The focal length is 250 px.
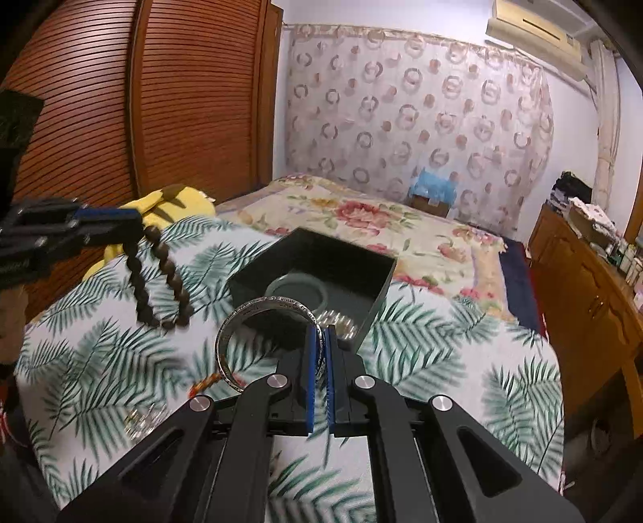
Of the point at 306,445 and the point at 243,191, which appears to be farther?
the point at 243,191

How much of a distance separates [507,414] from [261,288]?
299 millimetres

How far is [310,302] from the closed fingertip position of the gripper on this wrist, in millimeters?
150

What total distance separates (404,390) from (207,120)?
1178mm

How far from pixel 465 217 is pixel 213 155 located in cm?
187.0

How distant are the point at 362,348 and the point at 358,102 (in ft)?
6.756

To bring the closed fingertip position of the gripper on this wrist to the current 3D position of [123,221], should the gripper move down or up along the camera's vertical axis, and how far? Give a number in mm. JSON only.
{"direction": "up", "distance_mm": 66}

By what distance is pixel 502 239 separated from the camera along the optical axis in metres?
1.104

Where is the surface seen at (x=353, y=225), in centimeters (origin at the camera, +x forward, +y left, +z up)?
(107.7, -14.8, 20.3)

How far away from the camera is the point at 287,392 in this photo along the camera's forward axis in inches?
2.96

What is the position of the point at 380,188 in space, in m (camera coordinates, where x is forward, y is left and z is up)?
(2.007, -0.516, 0.713)

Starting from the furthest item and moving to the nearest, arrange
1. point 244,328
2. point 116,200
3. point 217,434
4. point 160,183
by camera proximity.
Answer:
1. point 160,183
2. point 116,200
3. point 244,328
4. point 217,434

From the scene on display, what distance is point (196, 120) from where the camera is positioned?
815 mm

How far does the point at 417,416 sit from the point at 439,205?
186.9 cm

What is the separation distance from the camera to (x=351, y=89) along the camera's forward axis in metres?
1.621

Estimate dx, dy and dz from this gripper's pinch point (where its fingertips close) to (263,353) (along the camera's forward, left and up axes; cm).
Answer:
(9.4, 5.5, -4.1)

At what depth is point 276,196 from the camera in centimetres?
116.3

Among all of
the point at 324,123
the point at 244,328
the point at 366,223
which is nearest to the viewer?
the point at 244,328

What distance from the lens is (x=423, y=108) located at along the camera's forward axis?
1495 mm

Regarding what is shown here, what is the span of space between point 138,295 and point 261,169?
1.382m

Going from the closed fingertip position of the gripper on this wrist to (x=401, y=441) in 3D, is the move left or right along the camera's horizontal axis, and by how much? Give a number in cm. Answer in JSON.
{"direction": "right", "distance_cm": 2.0}

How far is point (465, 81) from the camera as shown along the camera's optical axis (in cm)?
120.6

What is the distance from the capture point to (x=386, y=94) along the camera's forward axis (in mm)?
1543

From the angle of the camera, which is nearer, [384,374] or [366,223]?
[384,374]

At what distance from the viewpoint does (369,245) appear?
94.2 centimetres

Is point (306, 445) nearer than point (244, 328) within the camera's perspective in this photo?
Yes

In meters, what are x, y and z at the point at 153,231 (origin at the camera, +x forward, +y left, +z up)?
(0.131, 0.107, 0.025)
